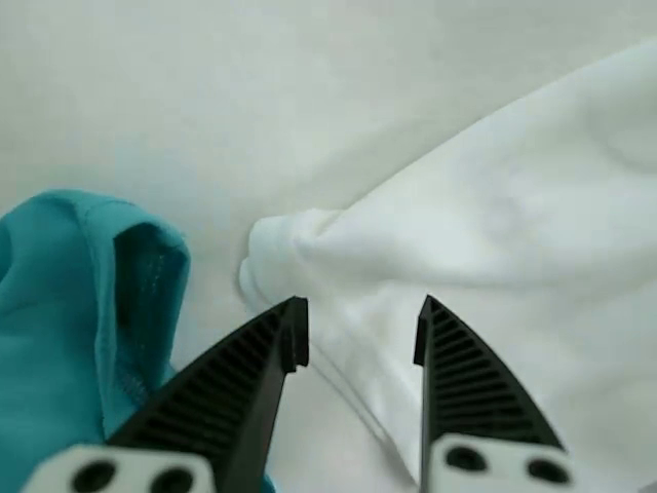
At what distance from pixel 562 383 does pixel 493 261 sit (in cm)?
5.9

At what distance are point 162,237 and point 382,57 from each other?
74mm

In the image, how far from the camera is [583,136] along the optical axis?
13.2 centimetres

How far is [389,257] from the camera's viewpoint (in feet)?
0.48

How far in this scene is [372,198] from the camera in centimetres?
13.8

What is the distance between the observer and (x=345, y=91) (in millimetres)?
126

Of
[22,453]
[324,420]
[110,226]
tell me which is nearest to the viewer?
[110,226]

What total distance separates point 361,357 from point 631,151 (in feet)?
0.35

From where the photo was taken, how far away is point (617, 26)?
0.392 feet

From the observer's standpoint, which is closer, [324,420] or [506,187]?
[506,187]

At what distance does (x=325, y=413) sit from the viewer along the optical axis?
17.6cm

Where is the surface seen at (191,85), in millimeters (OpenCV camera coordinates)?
(-37, -42, 124)

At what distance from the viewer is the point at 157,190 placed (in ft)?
0.45

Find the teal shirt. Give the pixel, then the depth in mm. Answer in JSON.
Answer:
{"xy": [72, 308], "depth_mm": 140}

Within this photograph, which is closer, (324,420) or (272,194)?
(272,194)

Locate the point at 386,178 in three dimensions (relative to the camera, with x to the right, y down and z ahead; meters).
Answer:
(0.017, -0.020, 0.136)

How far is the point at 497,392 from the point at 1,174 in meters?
0.14

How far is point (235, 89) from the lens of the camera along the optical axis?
125 millimetres
